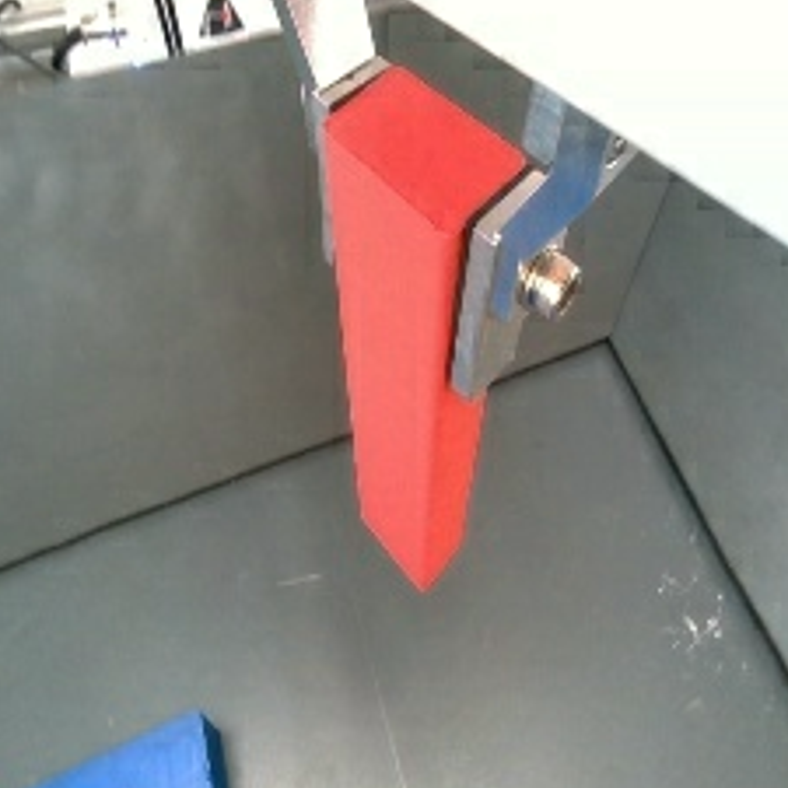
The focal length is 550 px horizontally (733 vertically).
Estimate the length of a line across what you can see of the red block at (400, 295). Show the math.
Physical size ≈ 14.9 cm
Edge pixels: (364, 520), (434, 91)
Apparent size = √((434 − 364)² + (520 − 91)²) = 435 px
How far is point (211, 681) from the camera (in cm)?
33.7
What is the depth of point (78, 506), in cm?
36.2
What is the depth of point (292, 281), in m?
0.372
